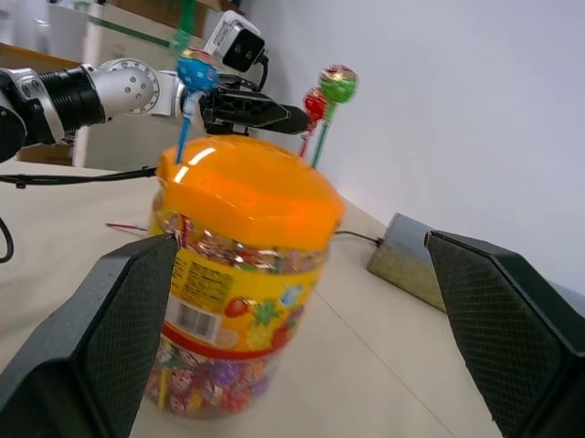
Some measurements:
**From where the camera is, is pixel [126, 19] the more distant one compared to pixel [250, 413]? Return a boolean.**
True

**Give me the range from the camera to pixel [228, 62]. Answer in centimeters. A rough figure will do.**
30

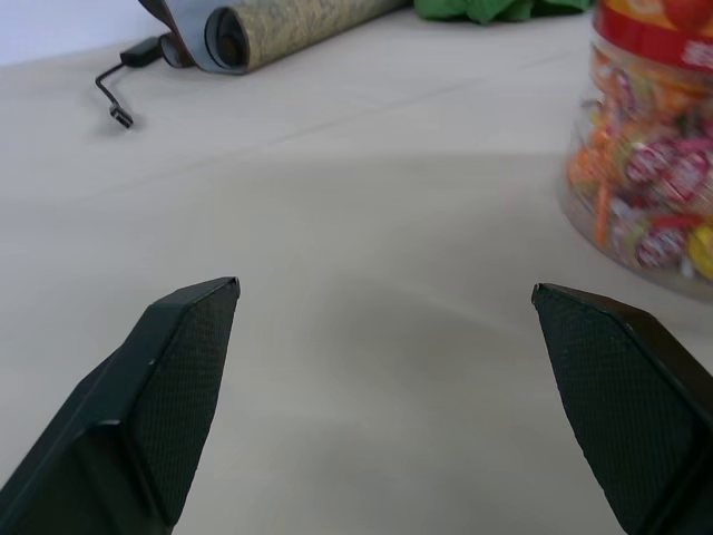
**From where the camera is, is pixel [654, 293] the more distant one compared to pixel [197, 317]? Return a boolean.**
True

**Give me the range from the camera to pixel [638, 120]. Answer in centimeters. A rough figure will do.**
17

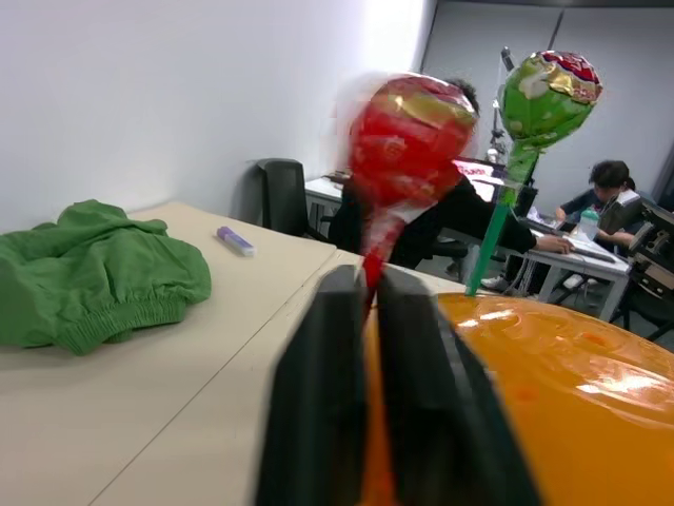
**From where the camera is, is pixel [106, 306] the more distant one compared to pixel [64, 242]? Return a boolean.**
False

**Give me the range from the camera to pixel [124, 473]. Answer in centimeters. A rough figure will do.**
29

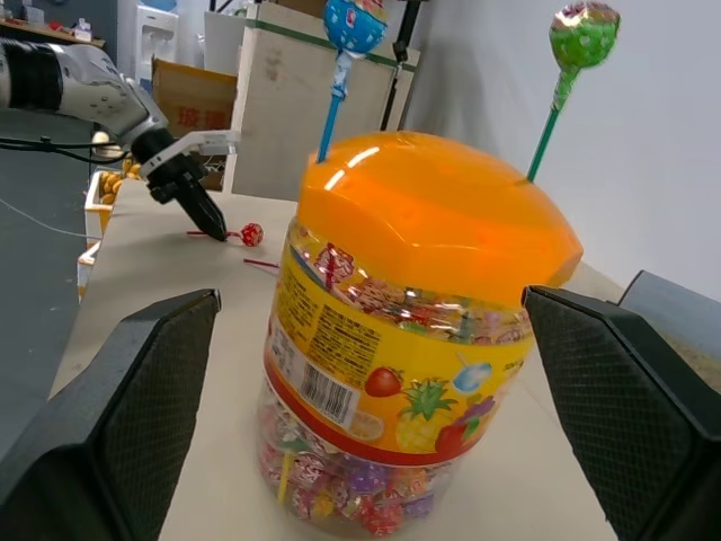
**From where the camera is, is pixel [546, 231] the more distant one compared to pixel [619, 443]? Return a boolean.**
True

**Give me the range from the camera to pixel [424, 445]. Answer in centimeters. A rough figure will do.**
22

